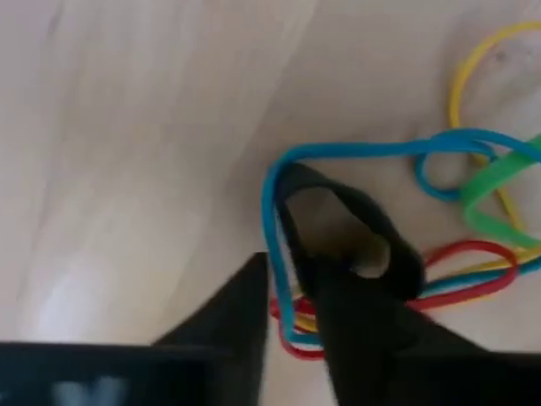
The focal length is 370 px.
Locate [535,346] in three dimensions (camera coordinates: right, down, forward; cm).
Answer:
(10.6, 5.8, 15.5)

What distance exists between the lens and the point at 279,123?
10.1 cm

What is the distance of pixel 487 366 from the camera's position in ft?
0.122

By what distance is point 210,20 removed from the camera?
0.289ft

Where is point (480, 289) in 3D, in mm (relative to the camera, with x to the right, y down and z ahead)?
(66, 27, 121)

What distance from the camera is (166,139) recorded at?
0.326 ft

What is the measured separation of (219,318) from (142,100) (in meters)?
0.060

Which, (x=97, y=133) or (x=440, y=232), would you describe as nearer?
(x=97, y=133)

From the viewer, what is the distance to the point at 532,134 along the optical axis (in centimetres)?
11.2

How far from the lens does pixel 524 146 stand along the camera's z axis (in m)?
0.097

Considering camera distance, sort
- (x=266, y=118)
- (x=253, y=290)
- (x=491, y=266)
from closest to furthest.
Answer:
(x=253, y=290) → (x=266, y=118) → (x=491, y=266)

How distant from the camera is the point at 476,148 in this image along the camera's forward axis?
4.11 inches

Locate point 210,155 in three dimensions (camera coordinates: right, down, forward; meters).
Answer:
(-0.017, -0.013, 0.103)

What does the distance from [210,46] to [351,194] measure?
0.053 meters

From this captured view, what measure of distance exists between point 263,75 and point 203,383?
0.258 ft

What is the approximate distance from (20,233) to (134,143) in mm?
46

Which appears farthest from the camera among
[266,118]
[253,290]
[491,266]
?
[491,266]

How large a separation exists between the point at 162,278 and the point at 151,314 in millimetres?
16

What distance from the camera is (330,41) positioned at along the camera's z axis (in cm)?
9.4

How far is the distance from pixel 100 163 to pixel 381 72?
0.260ft

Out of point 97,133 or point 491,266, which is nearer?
point 97,133

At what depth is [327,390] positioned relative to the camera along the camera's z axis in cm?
15.2
